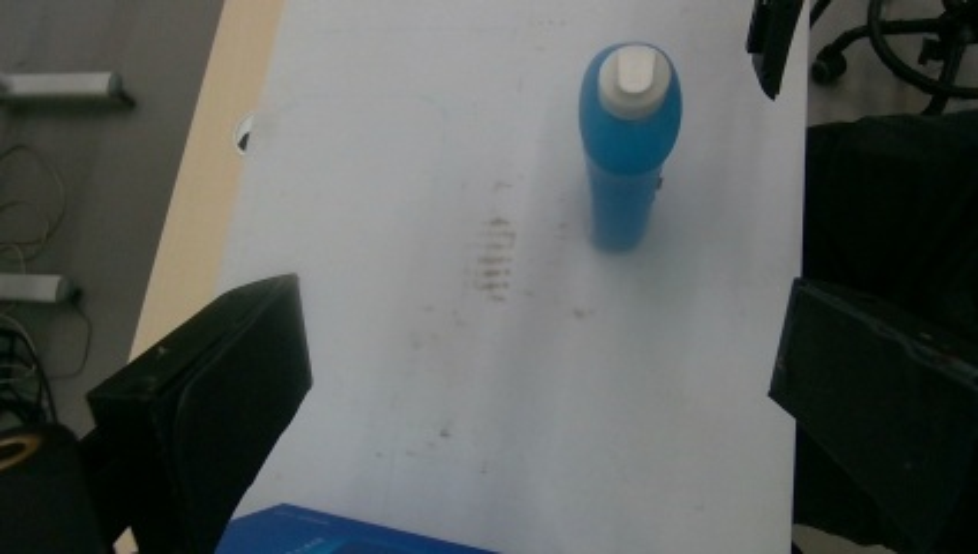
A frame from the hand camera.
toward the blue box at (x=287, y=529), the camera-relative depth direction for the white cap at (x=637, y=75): farther
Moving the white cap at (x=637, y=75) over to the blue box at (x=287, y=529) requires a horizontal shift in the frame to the left.
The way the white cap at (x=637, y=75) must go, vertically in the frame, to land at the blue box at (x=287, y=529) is down.
